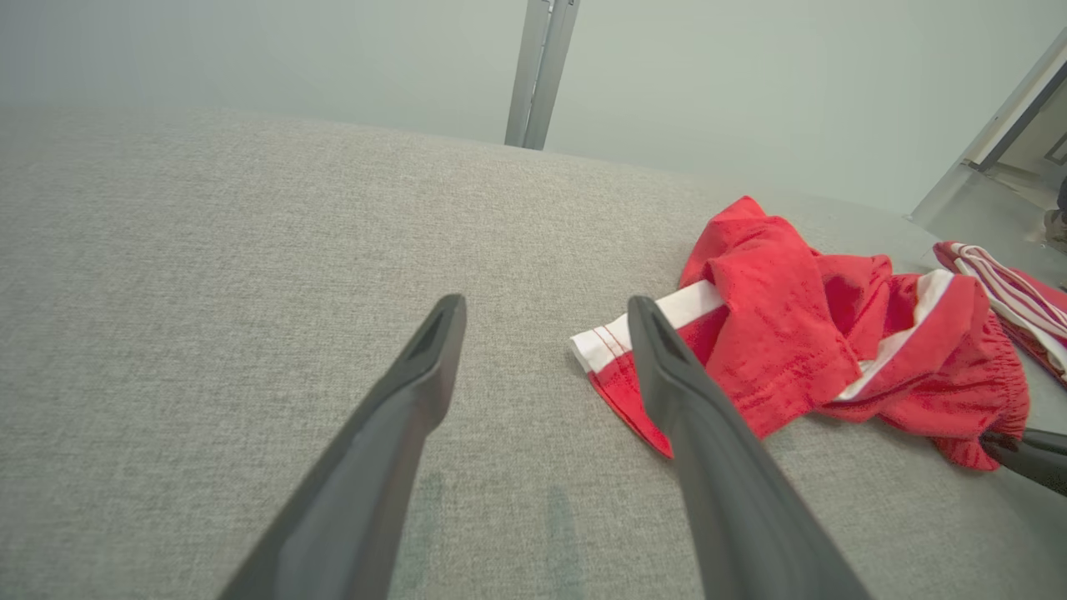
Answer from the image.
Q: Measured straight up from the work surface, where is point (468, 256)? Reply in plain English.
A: Point (468, 256) is 0 mm above the work surface.
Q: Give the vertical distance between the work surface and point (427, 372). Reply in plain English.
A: Measured up from the work surface, point (427, 372) is at 86 mm.
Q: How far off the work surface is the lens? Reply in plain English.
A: The camera is 156 mm above the work surface.
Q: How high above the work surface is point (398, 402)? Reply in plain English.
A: Relative to the work surface, the height of point (398, 402) is 87 mm.
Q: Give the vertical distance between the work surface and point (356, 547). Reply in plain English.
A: Relative to the work surface, the height of point (356, 547) is 87 mm.
